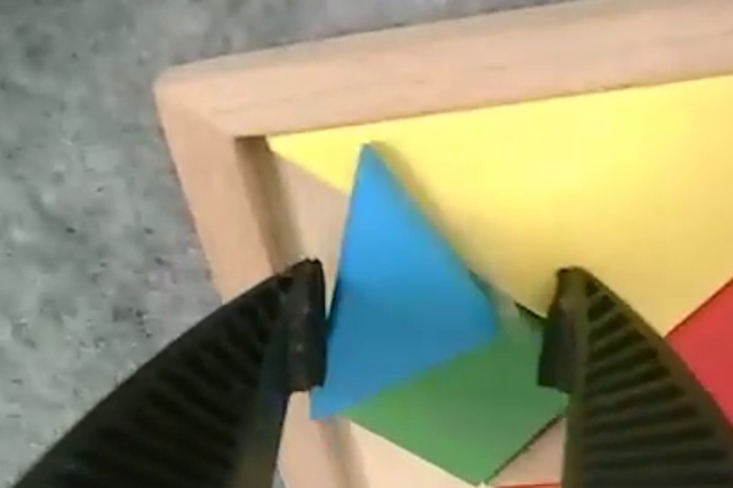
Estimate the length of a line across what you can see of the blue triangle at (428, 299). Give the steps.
Actual span: about 2.4 cm
Opposite edges: (336, 281), (494, 312)
Apparent span = sqrt((494 - 336)^2 + (312 - 281)^2) = 161 px
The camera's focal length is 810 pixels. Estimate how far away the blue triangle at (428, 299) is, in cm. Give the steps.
Distance = focal length * actual span / apparent span = 810 * 2.4 / 161 = 12.1 cm
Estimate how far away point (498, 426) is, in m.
0.139
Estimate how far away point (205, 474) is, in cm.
8.5
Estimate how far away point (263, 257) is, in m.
0.126
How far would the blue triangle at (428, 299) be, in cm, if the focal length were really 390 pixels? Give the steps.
Distance = focal length * actual span / apparent span = 390 * 2.4 / 161 = 5.8 cm
